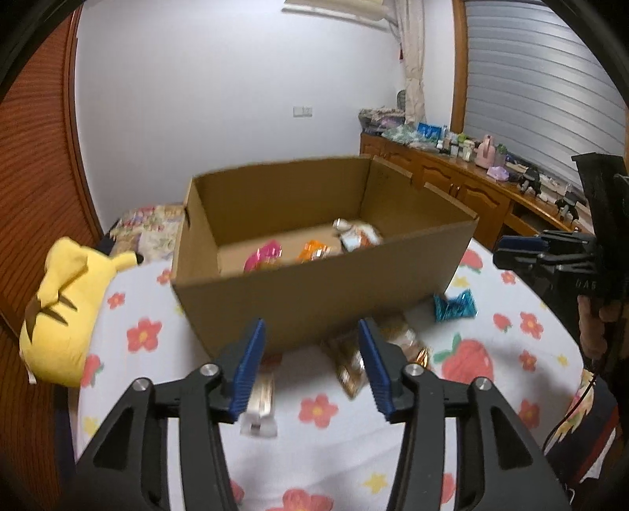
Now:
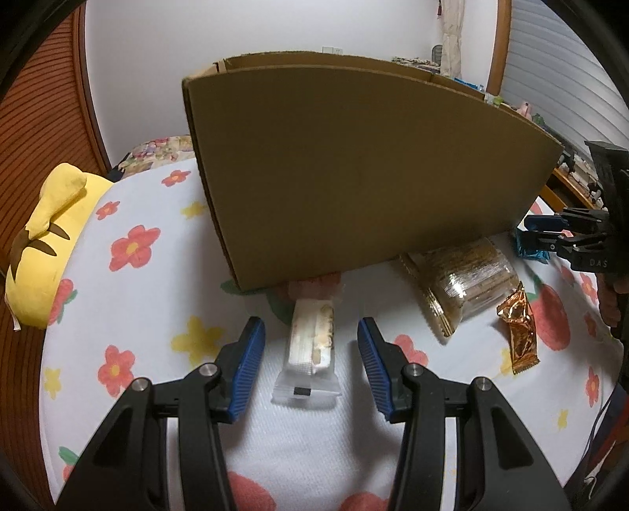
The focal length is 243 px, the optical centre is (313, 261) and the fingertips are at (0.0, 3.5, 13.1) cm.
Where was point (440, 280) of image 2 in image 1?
[350, 356]
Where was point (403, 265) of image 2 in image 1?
[327, 346]
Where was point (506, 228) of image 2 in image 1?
[432, 295]
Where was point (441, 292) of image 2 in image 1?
[349, 365]
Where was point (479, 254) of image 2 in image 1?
[387, 332]
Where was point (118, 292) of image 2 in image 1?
[136, 369]
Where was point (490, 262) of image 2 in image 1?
[394, 338]
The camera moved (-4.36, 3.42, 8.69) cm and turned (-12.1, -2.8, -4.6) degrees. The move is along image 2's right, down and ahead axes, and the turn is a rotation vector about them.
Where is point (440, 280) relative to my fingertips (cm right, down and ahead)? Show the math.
In image 1: (350, 356)
Lens distortion: too large to triangulate
Depth ≈ 13.7 cm
Right of the camera ≈ 8.0 cm
Down from the camera ≈ 1.2 cm
From the fingertips = (right, down, depth) − fingertips = (8.0, 1.2, 13.7) − (0.0, 3.5, 13.1) = (8.0, -2.3, 0.6) cm
Between the fingers? no
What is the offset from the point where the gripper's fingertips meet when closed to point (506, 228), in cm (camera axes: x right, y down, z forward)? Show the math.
In image 1: (432, 295)
Lens distortion: too large to triangulate
Depth ≈ 19.6 cm
Right of the camera ≈ 20.8 cm
Down from the camera ≈ -3.5 cm
From the fingertips = (right, down, depth) − fingertips = (20.8, -3.5, 19.6) − (0.0, 3.5, 13.1) = (20.8, -7.0, 6.5) cm
Between the fingers? no
